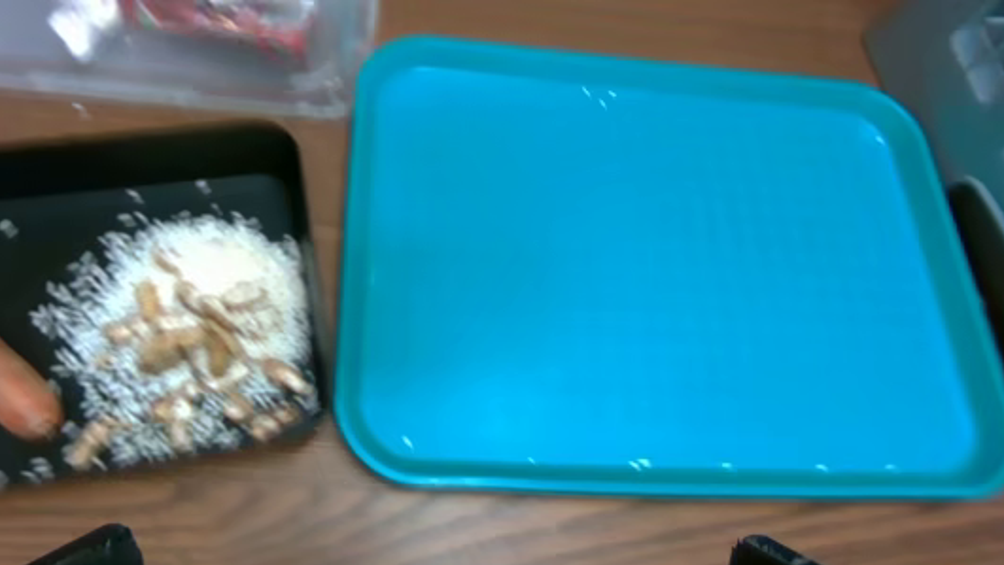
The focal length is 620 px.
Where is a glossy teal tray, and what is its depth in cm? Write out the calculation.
Location: (658, 308)
Endpoints: (345, 258), (972, 288)
Size in pixels = √((972 − 345)² + (288 − 258)²) = 628 px
Physical size ≈ 41.3 cm
Depth = focal length × physical size / size in pixels = 620 × 41.3 / 628 = 40.8 cm
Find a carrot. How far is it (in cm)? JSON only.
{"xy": [21, 403], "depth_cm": 29.5}
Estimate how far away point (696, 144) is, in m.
0.43
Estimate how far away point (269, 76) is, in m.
0.40
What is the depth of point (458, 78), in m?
0.43
